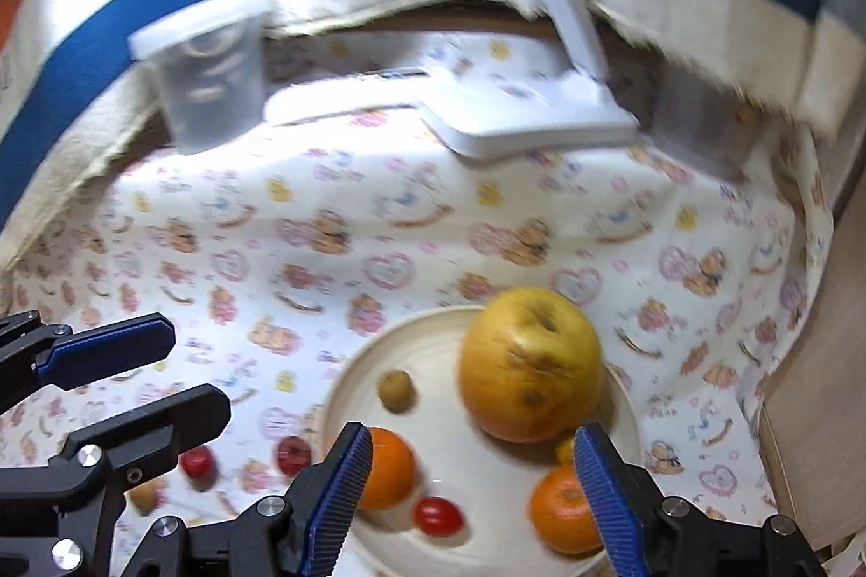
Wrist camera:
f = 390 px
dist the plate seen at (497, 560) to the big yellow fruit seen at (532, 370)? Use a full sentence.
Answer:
Taking depth into account, the plate seen at (497, 560) and the big yellow fruit seen at (532, 370) are 10.8 centimetres apart.
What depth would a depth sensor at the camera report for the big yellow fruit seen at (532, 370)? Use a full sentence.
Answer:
The photo places the big yellow fruit seen at (532, 370) at a depth of 19.1 centimetres.
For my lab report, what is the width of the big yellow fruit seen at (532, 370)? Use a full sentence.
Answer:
To fit around the big yellow fruit seen at (532, 370), the fingers should spread 8.0 centimetres.
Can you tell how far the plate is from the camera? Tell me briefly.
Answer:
The plate lies at roughly 18.7 centimetres from the camera.
